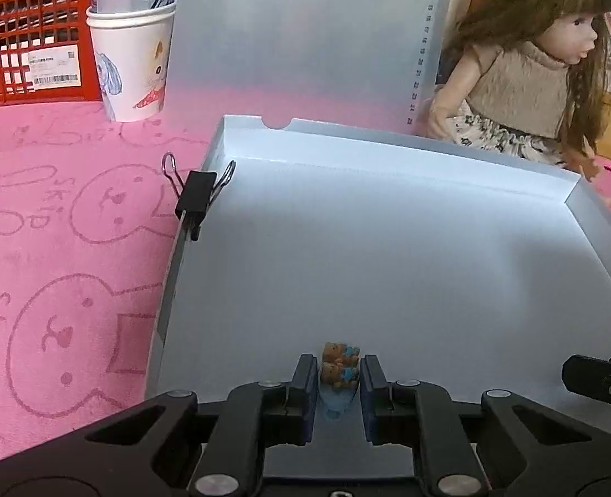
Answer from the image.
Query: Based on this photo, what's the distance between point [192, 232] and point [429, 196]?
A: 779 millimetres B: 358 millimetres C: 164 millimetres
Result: C
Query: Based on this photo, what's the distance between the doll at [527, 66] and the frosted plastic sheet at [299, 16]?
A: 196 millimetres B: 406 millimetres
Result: A
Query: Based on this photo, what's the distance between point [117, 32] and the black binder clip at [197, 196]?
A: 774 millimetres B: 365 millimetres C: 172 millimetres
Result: C
